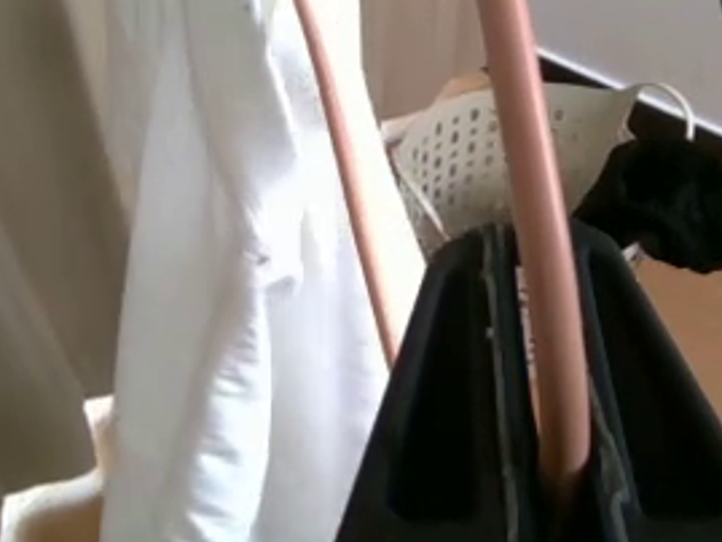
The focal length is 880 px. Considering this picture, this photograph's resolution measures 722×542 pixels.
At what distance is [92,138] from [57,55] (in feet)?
0.361

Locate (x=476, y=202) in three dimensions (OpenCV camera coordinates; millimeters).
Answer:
(192, -114, 1442)

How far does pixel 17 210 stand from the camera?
983 millimetres

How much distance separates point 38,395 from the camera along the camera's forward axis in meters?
1.068

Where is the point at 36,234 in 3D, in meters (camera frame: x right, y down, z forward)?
(-0.359, -0.040, 1.018)

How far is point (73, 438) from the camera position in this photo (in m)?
1.171

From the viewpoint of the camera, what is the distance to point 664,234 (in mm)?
1168

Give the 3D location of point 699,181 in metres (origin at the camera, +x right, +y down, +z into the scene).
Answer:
(0.466, -0.125, 1.166)

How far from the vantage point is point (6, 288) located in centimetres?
96.9

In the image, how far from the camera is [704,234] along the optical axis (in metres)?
1.150

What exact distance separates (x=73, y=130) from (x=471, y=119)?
635 millimetres

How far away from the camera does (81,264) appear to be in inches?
42.41

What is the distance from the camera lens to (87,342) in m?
1.190

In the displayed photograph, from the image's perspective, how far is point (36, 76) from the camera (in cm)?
86.4
